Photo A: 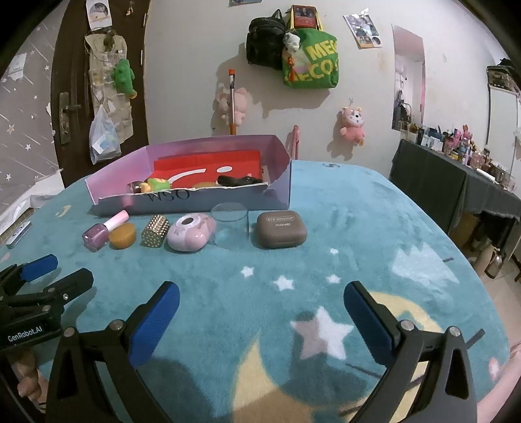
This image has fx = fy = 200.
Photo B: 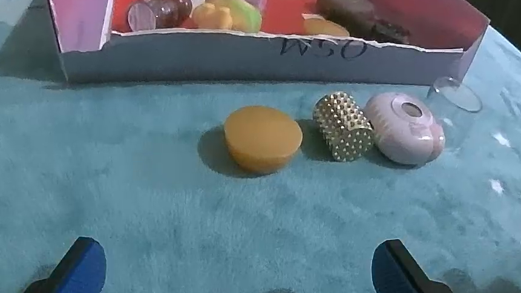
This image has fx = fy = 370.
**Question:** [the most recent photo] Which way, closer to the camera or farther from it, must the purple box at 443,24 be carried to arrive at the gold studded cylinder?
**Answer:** closer

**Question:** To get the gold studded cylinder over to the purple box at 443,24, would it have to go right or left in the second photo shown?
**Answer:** right

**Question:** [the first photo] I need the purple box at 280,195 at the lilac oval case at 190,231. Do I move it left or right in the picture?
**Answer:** left

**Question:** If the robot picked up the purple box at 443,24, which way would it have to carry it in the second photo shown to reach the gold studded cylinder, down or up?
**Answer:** down

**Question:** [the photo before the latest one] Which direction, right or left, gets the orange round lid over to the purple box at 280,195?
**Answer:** right

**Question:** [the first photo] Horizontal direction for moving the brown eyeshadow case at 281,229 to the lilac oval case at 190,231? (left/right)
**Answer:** left

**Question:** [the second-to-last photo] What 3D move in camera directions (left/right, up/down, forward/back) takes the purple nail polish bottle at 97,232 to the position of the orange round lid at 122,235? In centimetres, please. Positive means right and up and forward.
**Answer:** (+4.6, -0.3, +0.1)

